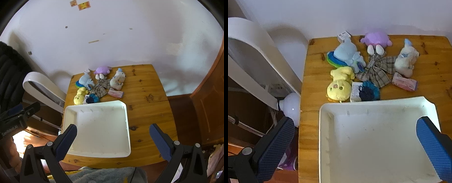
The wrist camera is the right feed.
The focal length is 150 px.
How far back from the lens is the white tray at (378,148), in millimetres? Approximately 384 millimetres
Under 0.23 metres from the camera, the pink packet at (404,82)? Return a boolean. False
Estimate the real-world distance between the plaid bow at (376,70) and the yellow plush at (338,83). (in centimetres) Approximately 12.5 centimetres
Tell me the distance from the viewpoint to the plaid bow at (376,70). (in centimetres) Approximately 45.1 centimetres
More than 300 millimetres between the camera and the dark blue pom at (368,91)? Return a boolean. True
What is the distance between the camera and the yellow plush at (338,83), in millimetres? Approximately 425 millimetres
